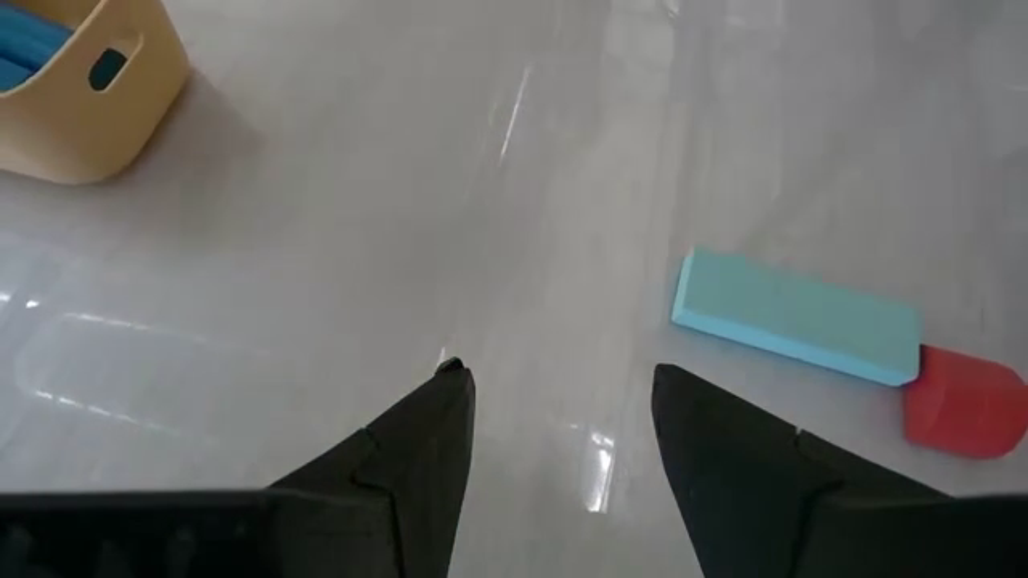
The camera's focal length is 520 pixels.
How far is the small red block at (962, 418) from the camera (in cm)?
19.2
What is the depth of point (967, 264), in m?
0.226
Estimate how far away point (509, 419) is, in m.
0.195
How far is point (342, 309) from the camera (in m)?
0.210
